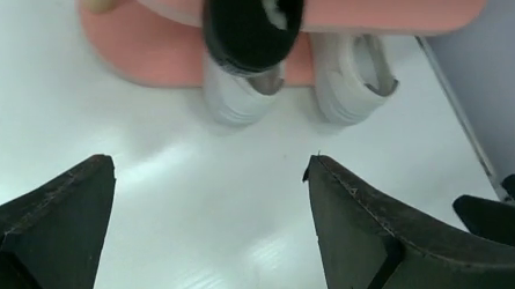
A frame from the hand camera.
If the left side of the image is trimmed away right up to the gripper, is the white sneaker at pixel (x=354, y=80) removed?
No
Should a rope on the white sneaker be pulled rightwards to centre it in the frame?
No
